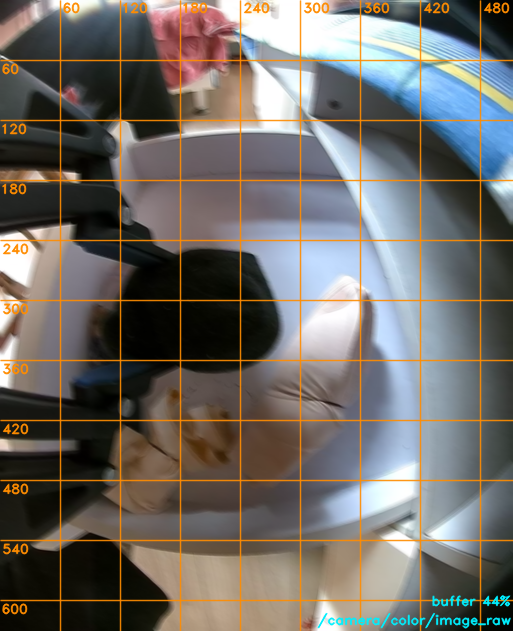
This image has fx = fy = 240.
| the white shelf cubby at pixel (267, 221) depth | 278 mm |
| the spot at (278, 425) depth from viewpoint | 157 mm |
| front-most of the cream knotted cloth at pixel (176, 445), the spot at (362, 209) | The cream knotted cloth at pixel (176, 445) |
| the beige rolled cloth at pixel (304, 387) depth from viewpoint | 158 mm |
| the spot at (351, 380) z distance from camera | 154 mm |
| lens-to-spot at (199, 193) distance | 298 mm |
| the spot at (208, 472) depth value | 182 mm |
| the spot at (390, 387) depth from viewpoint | 205 mm |
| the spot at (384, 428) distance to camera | 191 mm |
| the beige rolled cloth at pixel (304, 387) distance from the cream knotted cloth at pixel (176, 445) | 104 mm |
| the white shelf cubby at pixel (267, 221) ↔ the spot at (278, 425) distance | 225 mm |
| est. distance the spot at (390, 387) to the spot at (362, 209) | 174 mm |
